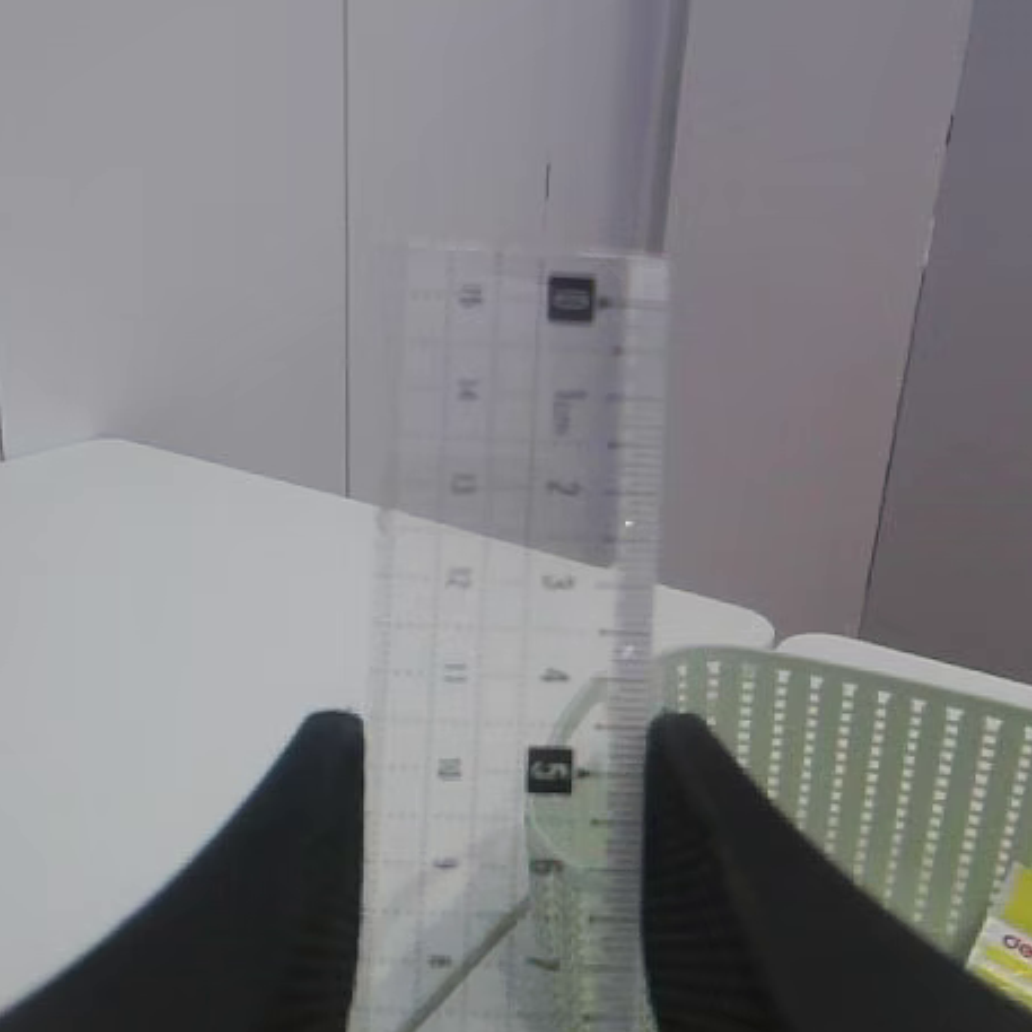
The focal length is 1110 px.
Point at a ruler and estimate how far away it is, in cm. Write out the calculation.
Position in the image: (518, 518)
Endpoints: (373, 663), (648, 674)
Apparent span = √((648 − 373)² + (674 − 663)²) = 275 px
Real span ≈ 2.9 cm
Depth = focal length × real span ÷ apparent span = 1110 × 2.9 ÷ 275 = 11.7 cm
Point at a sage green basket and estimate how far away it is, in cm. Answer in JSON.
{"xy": [929, 789], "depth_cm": 38.1}
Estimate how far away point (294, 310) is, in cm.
108.9
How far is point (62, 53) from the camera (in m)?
0.82
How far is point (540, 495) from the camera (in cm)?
11.5
